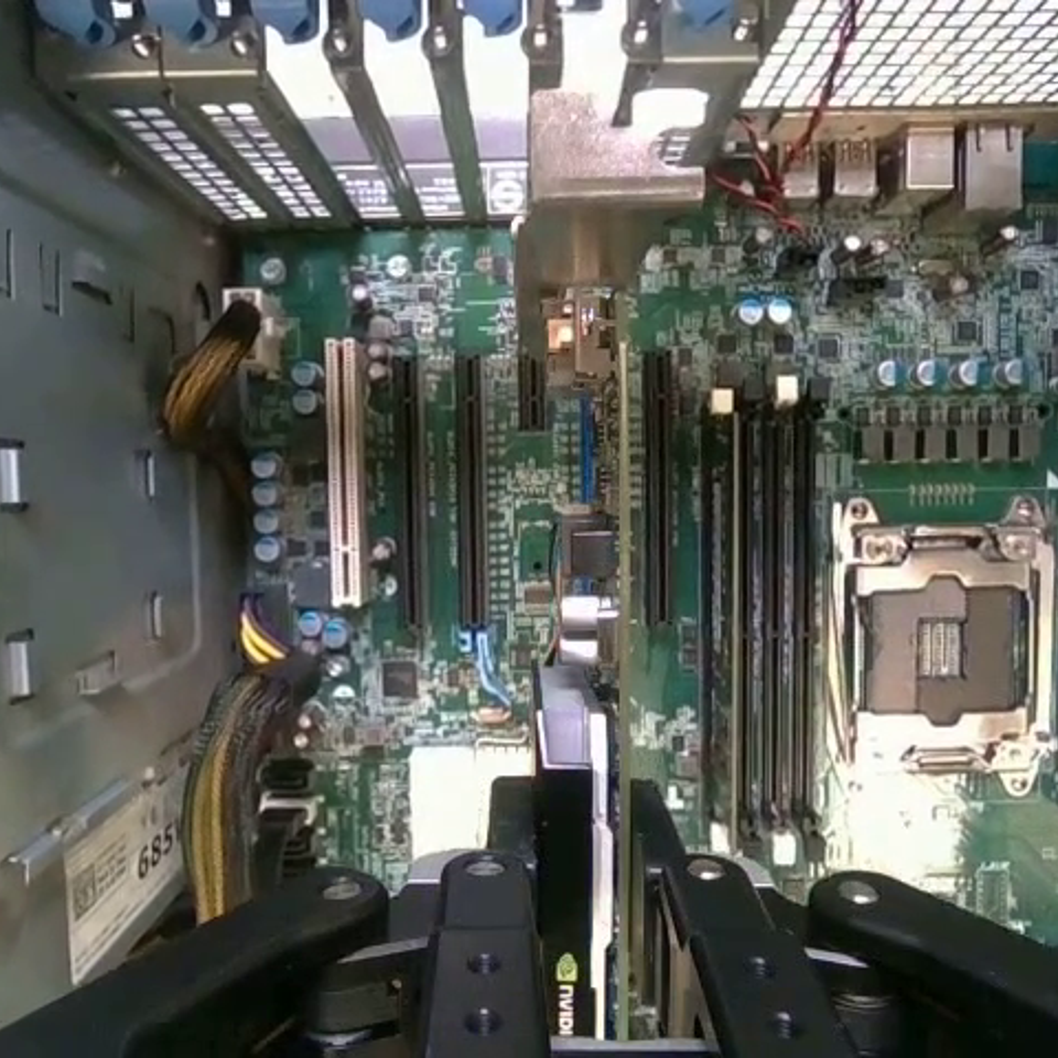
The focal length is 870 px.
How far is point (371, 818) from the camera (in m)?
0.298
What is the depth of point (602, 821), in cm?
14.8
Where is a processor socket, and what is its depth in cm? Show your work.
Pixel: (946, 607)
Edges: (940, 773), (944, 526)
Size in pixels = sqrt((944 - 940)^2 + (773 - 526)^2) = 247 px
Actual size ≈ 8.3 cm
Depth = focal length * actual size / size in pixels = 870 * 8.3 / 247 = 29.2 cm
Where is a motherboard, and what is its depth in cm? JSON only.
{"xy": [902, 651], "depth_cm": 29.0}
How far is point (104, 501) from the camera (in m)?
0.210
